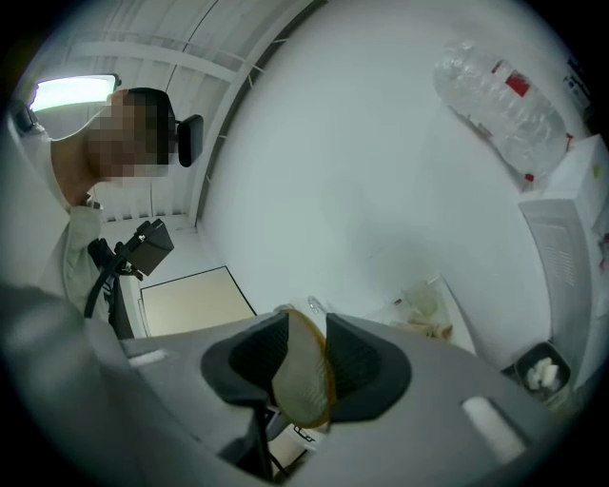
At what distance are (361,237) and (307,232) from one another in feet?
0.92

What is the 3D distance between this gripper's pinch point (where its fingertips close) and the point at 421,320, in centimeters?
51.0

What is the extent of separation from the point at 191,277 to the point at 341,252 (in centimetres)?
150.1

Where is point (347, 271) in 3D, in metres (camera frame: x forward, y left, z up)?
(0.629, -0.193, -0.139)

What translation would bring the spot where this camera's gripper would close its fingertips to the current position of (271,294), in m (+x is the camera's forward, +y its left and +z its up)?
(0.910, 0.242, -0.344)

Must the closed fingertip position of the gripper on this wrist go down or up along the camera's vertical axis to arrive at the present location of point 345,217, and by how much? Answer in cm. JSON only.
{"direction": "up", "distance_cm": 15.6}

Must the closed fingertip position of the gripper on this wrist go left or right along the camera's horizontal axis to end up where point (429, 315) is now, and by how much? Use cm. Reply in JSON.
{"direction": "right", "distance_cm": 41.1}

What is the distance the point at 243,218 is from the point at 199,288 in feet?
2.76

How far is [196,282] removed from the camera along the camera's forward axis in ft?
4.00

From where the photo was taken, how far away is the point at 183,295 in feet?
3.48

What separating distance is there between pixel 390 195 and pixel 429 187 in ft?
0.47

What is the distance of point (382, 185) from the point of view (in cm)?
49.6

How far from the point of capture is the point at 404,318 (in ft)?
1.37

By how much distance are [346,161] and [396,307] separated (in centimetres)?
63.5

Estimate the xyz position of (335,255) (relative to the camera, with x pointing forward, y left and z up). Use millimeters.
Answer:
(660, -141, -67)

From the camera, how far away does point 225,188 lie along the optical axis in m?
1.30

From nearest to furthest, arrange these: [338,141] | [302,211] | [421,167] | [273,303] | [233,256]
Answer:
1. [421,167]
2. [338,141]
3. [302,211]
4. [273,303]
5. [233,256]

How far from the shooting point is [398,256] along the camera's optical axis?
1.609ft

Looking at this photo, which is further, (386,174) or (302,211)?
(302,211)

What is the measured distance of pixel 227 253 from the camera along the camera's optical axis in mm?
1421

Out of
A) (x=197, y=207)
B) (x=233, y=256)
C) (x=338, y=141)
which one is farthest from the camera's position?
(x=197, y=207)

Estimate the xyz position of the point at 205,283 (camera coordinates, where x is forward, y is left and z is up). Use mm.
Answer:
(1251, 1013, -435)

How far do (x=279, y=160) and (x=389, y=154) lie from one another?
2.048 feet

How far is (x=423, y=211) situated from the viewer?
1.365 feet

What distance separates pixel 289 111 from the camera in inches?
28.12

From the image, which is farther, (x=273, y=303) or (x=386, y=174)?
(x=273, y=303)

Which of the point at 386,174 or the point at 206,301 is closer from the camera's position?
the point at 386,174
